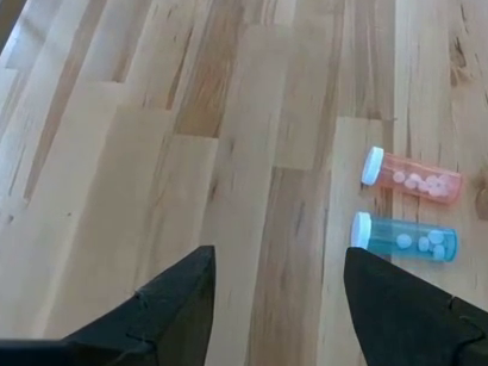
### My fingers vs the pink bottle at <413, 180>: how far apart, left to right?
10.2 centimeters right, roughly.

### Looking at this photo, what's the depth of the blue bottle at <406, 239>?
Somewhere near 25.0 centimeters.

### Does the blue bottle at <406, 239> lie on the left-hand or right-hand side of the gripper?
Right for the blue bottle at <406, 239>.

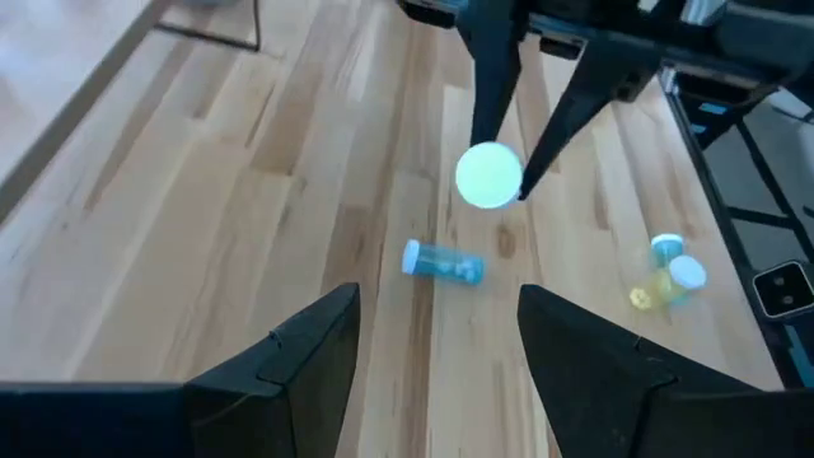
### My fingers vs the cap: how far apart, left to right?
2.3 centimeters right, roughly.

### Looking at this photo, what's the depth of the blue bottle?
Somewhere near 33.0 centimeters.

